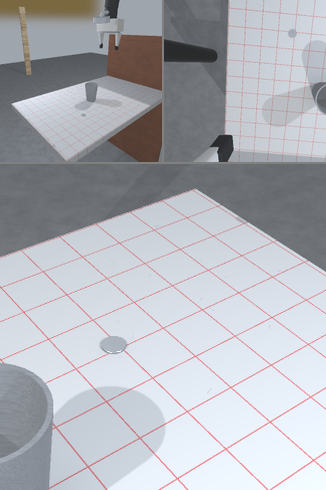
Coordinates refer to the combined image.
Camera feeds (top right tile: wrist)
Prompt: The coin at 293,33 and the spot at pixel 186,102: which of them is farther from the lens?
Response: the spot at pixel 186,102

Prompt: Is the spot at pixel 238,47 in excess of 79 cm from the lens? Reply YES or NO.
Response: NO

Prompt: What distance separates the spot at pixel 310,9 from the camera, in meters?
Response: 0.357 m

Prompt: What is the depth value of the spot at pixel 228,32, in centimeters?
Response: 41.2 cm

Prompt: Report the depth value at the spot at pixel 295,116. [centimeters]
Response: 39.4 cm

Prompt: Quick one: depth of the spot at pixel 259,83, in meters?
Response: 0.408 m

